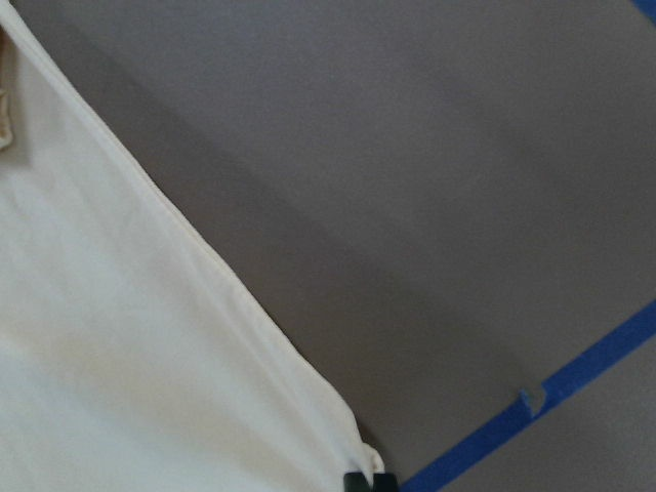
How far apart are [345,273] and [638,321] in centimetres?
11.0

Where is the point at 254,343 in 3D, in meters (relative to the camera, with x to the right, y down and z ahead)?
(-0.030, 0.040, 0.190)

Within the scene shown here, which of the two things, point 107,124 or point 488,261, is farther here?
point 107,124

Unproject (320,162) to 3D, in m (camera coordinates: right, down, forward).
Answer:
(-0.004, -0.033, 0.193)

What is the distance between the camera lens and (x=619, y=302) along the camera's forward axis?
17.6 centimetres

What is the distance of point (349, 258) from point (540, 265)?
0.07 m

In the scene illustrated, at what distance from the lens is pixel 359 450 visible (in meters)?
0.17

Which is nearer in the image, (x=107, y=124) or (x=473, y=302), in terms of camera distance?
(x=473, y=302)

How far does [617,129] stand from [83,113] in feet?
0.72

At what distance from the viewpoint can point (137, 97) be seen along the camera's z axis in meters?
0.21

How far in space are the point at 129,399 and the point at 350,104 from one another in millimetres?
156

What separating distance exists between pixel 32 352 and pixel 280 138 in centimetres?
14.6

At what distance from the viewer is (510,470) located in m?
0.18

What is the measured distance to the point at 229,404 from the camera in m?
0.20

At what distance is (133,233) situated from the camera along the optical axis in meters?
0.20

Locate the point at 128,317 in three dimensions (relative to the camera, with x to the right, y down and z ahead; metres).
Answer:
(-0.087, 0.031, 0.205)

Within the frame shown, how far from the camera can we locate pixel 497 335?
182 mm

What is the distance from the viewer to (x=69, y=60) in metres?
0.21

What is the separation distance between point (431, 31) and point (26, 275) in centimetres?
20.3

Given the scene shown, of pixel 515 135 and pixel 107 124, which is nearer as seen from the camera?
pixel 515 135

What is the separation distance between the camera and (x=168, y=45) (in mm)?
204
